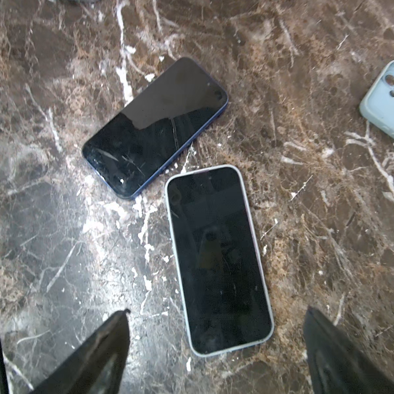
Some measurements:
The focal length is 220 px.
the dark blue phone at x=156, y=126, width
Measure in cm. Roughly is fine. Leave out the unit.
7
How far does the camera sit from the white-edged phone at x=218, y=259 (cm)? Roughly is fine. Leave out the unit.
20
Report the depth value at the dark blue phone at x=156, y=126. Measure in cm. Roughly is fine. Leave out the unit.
22
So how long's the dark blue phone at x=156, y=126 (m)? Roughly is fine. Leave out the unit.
0.15
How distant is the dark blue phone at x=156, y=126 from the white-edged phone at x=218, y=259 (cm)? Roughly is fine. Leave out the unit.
14
